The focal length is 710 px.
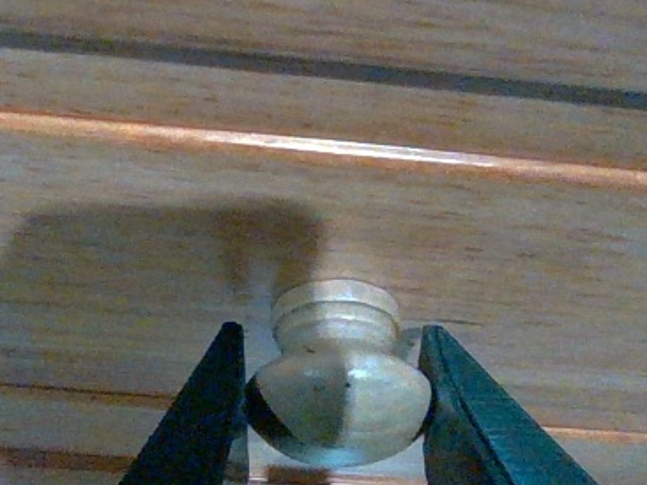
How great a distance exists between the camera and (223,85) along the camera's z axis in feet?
0.223

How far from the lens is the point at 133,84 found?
67 millimetres

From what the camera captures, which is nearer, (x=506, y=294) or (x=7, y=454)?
(x=506, y=294)

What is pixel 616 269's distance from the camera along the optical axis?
0.306ft

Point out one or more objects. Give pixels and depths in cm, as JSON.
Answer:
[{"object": "round wooden drawer knob", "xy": [338, 393], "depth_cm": 8.4}]

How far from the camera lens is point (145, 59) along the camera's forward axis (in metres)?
0.065

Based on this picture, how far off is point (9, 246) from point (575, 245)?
0.070 m

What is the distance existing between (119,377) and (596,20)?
91 millimetres

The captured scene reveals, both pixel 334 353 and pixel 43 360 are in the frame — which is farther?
pixel 43 360

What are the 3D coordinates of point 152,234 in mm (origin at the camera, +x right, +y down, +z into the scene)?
(-21, -1, 85)

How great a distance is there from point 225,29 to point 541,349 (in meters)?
0.072

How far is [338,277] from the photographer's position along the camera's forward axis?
0.093m

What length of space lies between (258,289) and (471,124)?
1.48 inches

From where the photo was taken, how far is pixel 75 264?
0.297 feet

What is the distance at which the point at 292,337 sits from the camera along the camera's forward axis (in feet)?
0.300

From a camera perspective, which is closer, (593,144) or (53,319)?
(593,144)

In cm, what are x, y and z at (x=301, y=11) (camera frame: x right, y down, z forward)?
(-0.2, -2.1, 6.2)

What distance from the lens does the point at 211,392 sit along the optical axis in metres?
0.081
